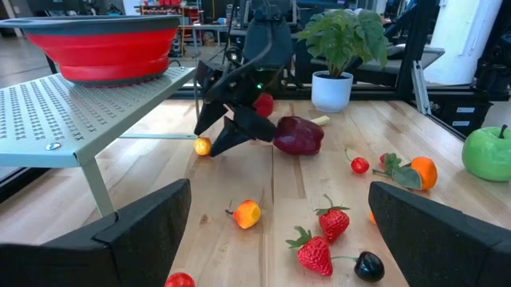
**Operator check: the fruit at (487, 147) left or right of TCP?
A) right
B) left**
A

**My hand camera: how far up or down to the strawberry at (313, 254) from my aim?
A) up by 120 mm
B) down by 120 mm**
B

**Sideways, where's the strawberry at (313, 254) compared to the fingertips?
A) right by 41 mm
B) left by 41 mm**
A

**What's the remaining forward stroke to the fruit at (487, 147)?
A) 176 mm
B) 251 mm**
B

